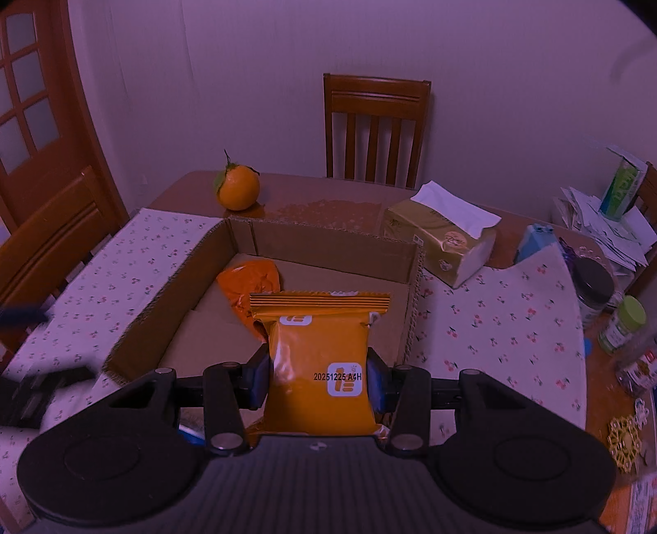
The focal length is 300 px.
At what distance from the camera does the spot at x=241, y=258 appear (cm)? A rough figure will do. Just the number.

41

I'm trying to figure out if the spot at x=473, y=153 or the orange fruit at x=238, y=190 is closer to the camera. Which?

orange fruit at x=238, y=190

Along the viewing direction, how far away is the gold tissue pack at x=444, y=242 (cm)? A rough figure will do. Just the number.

35

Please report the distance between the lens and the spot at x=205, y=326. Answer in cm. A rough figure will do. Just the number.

33

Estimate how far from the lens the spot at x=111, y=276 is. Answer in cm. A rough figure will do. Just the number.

42

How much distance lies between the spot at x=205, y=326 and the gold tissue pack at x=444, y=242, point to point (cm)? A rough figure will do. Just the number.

30

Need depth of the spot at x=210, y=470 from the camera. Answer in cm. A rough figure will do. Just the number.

5

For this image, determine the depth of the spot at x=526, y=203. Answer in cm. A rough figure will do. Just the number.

103

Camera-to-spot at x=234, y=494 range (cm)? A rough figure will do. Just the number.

4

